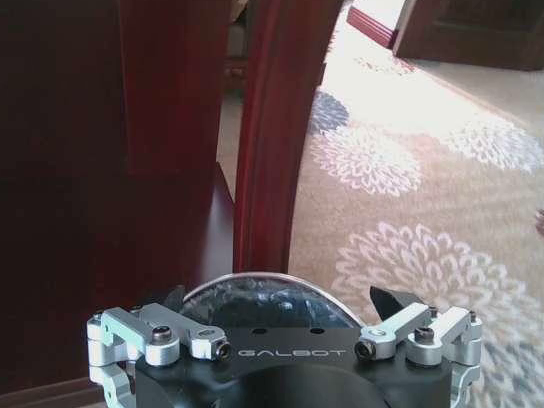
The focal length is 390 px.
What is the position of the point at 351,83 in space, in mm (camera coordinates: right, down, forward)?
(308, -469, 1523)

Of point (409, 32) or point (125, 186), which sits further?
point (409, 32)

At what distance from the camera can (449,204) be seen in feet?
3.332

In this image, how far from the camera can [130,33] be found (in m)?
0.614

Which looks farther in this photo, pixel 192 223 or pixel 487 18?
pixel 487 18

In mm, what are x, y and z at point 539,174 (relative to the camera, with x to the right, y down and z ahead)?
(823, -91, 1220)

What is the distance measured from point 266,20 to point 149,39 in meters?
0.379

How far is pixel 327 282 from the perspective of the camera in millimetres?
752

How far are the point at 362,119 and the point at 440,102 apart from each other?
43.0 cm

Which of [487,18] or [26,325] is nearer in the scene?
[26,325]

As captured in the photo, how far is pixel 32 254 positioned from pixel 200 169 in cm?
35.2

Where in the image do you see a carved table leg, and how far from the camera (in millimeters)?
(279, 111), 392 millimeters

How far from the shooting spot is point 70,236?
2.090 feet

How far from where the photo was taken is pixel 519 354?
0.703 meters

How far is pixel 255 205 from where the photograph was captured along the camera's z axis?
45.5 centimetres

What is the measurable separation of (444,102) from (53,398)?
5.081 feet

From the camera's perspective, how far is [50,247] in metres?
0.613

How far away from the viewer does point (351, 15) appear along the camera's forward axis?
216.8 cm
